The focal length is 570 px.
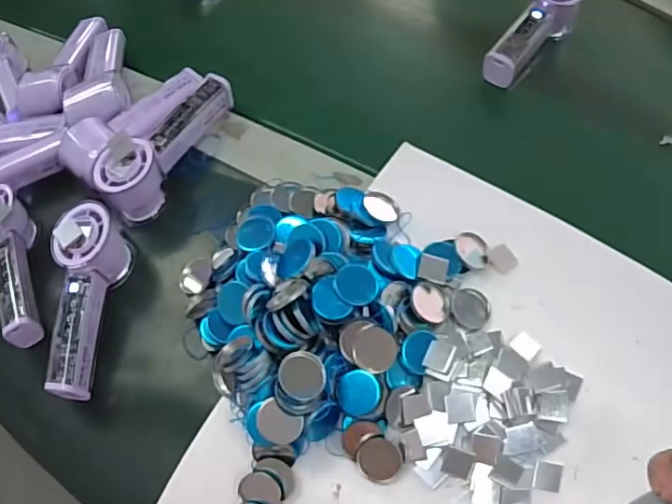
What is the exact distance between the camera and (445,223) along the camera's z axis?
17.52 inches

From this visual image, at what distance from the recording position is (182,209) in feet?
1.627

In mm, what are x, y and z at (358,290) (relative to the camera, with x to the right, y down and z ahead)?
(16, 27, 401)

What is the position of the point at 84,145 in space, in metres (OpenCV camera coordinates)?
(-0.232, -0.101, 0.480)

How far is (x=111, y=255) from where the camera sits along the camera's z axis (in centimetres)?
45.6

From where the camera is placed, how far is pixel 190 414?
41.1 cm

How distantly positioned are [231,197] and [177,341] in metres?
0.129

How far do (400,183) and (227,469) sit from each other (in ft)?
0.861

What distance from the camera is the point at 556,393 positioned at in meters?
0.377

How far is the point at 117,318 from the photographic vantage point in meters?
0.458

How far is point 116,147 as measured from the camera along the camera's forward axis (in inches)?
18.05

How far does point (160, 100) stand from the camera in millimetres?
509

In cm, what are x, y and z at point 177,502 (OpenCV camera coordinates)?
(-12.3, 17.4, 37.7)

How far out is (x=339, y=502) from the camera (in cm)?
36.8
